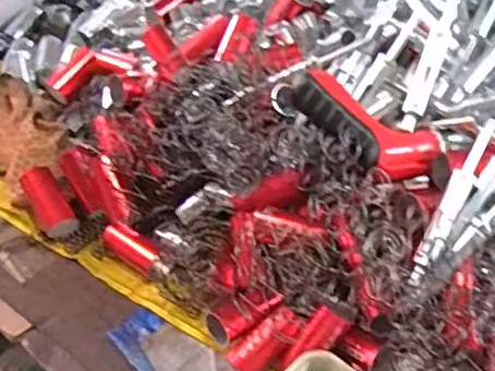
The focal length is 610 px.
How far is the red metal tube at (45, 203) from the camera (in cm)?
56.5
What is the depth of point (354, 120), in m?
0.495
